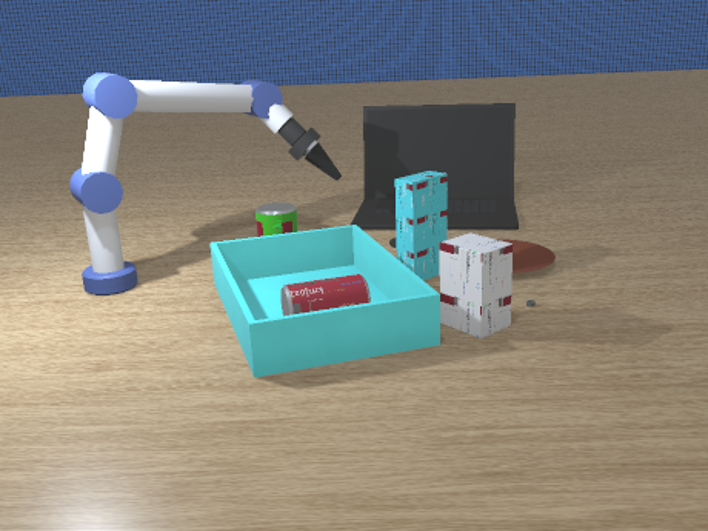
- please estimate depth for the laptop at (447, 148)
Reply in plain English.
- Around 5.9 ft.
- Need to know if the can at (323, 294) is further from the camera than the spot at (357, 270).
- No.
- Could you work out the distance between the can at (323, 294) and the box at (476, 283)? Reply in plain English.
- Straight line: 0.7 ft.
- Depth estimate for the box at (476, 283), please. Reply in plain English.
- Estimated at 3.5 ft.
- From where this photo was taken, how far away is the spot at (462, 424)? Reply in plain English.
- 2.8 ft from the camera.
- In this picture, how far from the camera is the spot at (267, 216)? Reply in plain English.
- I'd estimate 4.5 ft.
- What's the depth to the spot at (405, 307)? Reply in plain English.
- I'd say 3.4 ft.
